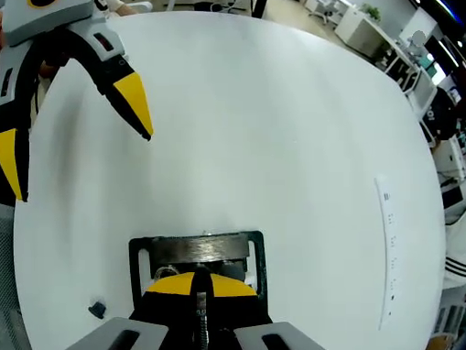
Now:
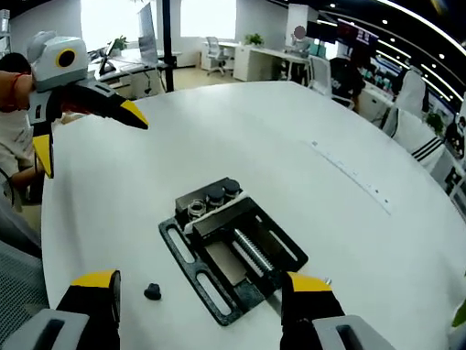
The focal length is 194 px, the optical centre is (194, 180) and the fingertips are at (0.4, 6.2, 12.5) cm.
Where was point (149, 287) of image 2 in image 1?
[95, 305]
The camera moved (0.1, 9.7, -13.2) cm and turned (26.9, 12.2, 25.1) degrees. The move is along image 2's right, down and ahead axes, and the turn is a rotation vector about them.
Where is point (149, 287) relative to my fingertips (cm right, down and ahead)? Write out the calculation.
In image 1: (95, 305)
Lens distortion: too large to triangulate
Depth ~ 17.8 cm
Right of the camera ~ -4.7 cm
Down from the camera ~ 11.2 cm
Offset = (right, down, depth) - fingertips = (-4.7, 11.2, 17.8) - (0.4, 6.2, 12.5) = (-5.1, 5.0, 5.3) cm
Would the fingertips close on that exact spot? no
